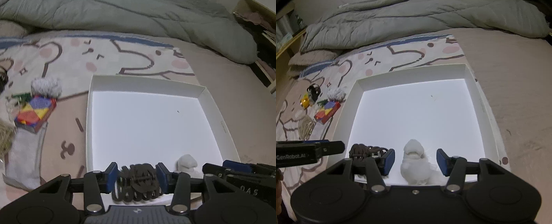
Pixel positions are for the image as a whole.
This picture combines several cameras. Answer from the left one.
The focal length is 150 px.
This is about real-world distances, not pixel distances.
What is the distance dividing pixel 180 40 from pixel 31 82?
0.733 m

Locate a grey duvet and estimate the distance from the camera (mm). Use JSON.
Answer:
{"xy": [137, 13], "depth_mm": 588}

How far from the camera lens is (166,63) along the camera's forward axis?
49.8cm

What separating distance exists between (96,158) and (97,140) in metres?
0.036

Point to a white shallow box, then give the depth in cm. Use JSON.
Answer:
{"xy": [211, 99], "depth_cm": 36.8}

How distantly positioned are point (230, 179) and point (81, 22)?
70.9cm

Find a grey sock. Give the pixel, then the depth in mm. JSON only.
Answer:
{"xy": [26, 153], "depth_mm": 192}

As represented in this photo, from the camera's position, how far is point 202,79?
538 millimetres

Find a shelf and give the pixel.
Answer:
[273, 48]

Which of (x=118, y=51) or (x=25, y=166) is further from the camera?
(x=118, y=51)

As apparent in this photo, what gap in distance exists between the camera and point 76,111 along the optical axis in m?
0.293

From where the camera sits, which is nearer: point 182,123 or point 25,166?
point 25,166

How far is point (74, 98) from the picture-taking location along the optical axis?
313mm

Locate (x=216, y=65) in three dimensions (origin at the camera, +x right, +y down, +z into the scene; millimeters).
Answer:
(420, -266, 678)

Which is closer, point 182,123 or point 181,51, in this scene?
point 182,123

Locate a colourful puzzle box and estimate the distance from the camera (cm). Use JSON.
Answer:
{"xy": [35, 112], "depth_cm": 23.8}

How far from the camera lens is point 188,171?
0.773 feet

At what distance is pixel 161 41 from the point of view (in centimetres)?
63.6

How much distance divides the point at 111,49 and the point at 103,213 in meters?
0.473

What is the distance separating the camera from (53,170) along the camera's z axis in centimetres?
20.5

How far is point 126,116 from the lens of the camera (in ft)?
1.030

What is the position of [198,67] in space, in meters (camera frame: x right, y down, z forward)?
(0.265, -0.203, 0.587)
